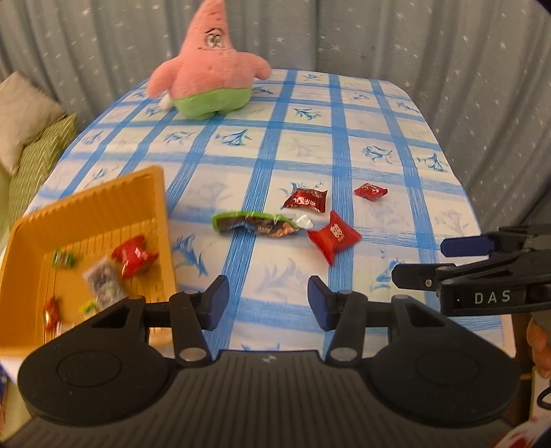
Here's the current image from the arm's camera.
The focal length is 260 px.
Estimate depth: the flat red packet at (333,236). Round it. The flat red packet at (333,236) appears at a camera distance of 27 cm.
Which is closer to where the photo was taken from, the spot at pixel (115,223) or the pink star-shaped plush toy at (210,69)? From the camera's viewpoint, the closer of the spot at pixel (115,223) and the pink star-shaped plush toy at (210,69) is the spot at pixel (115,223).
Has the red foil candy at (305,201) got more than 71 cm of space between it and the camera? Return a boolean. false
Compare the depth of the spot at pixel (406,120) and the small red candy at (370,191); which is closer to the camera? Between the spot at pixel (406,120) and the small red candy at (370,191), the lens is nearest to the small red candy at (370,191).
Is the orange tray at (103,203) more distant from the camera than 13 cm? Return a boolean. true
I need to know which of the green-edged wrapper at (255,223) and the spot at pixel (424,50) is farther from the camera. Of the green-edged wrapper at (255,223) and the spot at pixel (424,50), the one with the larger depth is the spot at pixel (424,50).
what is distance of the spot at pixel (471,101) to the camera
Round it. The estimated depth of the spot at pixel (471,101) from the camera is 62 cm.
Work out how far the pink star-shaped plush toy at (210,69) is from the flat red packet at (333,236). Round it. Going straight from the pink star-shaped plush toy at (210,69) to the flat red packet at (333,236) covers 35 cm.
